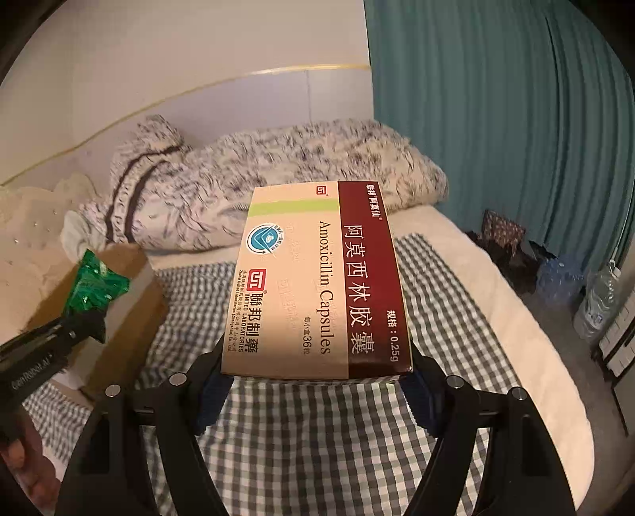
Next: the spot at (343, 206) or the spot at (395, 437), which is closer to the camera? the spot at (343, 206)
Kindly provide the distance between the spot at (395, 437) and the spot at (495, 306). approx. 11.3 inches
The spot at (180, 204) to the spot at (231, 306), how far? approx. 23.7 inches
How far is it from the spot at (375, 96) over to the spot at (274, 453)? approx. 57.6 inches
